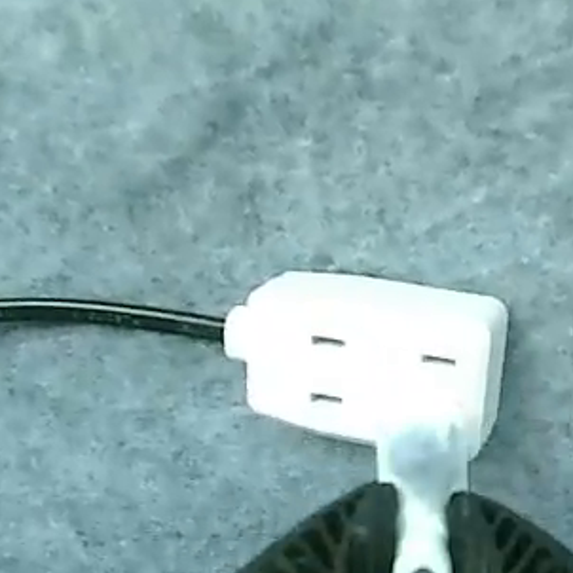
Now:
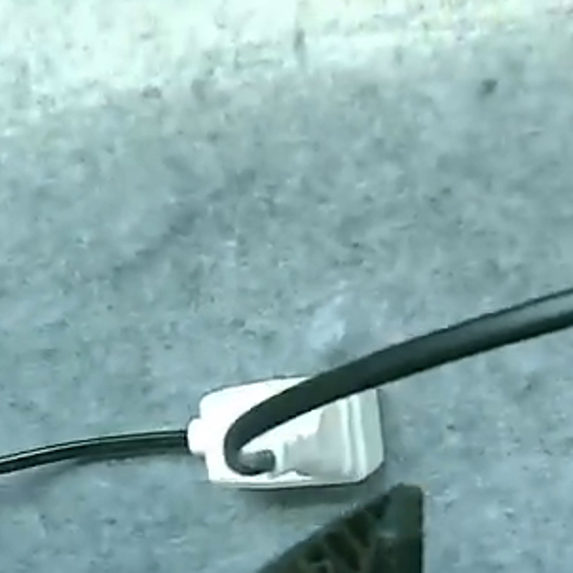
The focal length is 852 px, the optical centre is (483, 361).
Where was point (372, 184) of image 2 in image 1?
[523, 35]
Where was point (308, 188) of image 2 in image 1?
[419, 49]
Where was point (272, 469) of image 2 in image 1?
moved
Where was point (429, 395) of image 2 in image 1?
out of view
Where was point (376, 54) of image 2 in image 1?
out of view
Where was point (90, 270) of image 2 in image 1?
[91, 196]
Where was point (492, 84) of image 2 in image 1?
out of view
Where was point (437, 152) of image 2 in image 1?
out of view
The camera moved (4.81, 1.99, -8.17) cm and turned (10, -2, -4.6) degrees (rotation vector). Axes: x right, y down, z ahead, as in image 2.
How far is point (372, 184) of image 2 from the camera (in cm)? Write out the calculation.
In image 1: (523, 35)
Lens distortion: small
Corrected for the turn = (523, 35) rotated by (-10, 2, 4.6) degrees = (569, 201)
Shift in x = 569 - 372 = 197 px
Pixels from centre = 569 - 483 = 86 px
Depth = (focal length * move right - pixels from centre * move ahead) / shift = (852 * 4.81 - 86 * (-8.17)) / 197 = (4098.12 - (-702.62)) / 197 = 4800.74 / 197 = 24.4 cm
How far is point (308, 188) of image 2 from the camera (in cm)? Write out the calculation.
In image 1: (419, 49)
Lens distortion: small
Corrected for the turn = (419, 49) rotated by (-10, 2, 4.6) degrees = (469, 207)
Shift in x = 469 - 308 = 161 px
Pixels from centre = 469 - 483 = -14 px
Depth = (focal length * move right - pixels from centre * move ahead) / shift = (852 * 4.81 - (-14) * (-8.17)) / 161 = (4098.12 - 114.38) / 161 = 3983.74 / 161 = 24.7 cm
